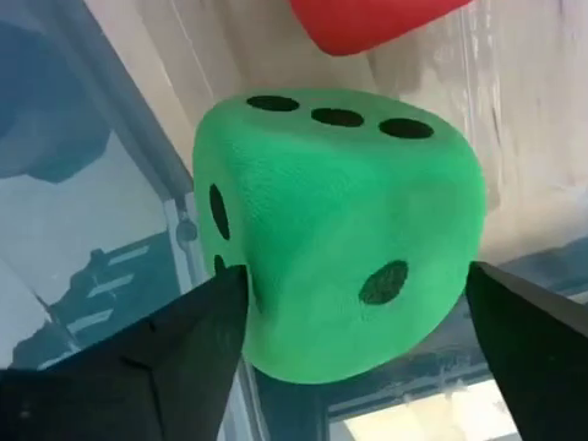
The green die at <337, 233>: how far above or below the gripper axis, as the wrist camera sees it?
18 mm up
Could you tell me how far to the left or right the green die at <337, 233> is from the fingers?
8 mm left
